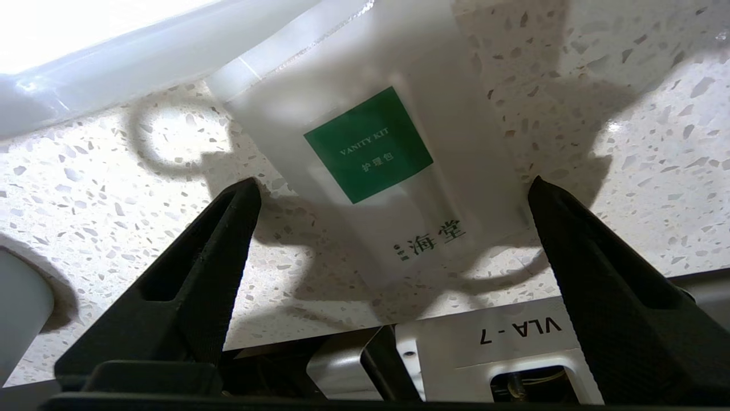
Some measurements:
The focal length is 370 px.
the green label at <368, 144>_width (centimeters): 3.1
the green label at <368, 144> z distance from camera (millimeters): 114
